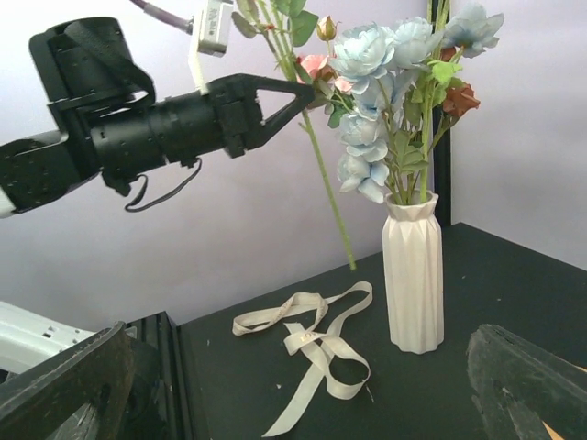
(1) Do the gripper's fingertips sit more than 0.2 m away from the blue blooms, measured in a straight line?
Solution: Yes.
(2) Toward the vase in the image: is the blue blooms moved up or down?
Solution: Down.
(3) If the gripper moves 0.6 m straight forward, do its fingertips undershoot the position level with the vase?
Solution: No.
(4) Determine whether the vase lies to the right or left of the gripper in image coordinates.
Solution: Right.
